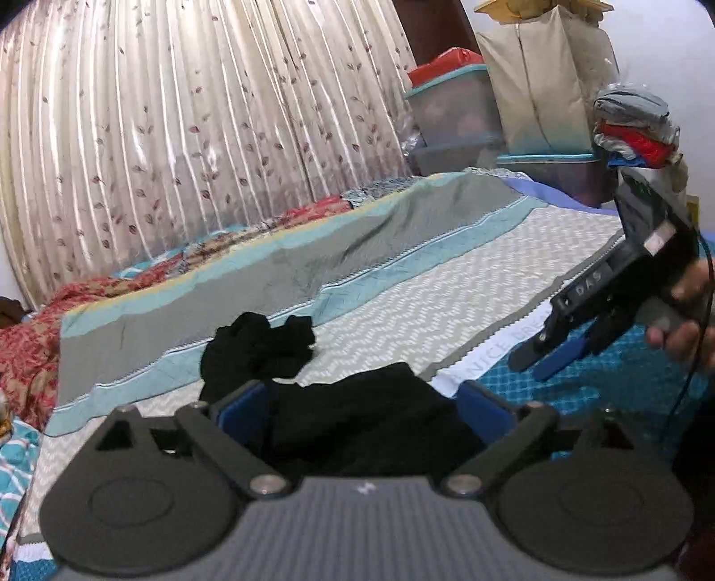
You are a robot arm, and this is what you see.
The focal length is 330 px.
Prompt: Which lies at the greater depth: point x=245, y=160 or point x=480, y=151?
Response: Point x=245, y=160

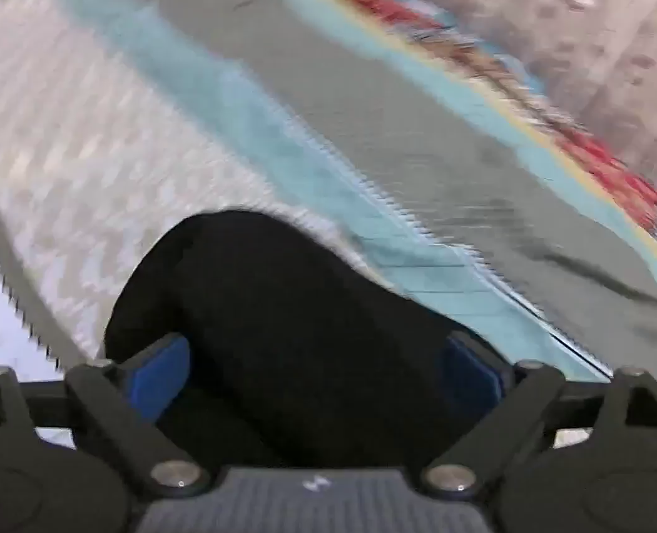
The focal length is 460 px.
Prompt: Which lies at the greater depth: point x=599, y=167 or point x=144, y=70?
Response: Point x=599, y=167

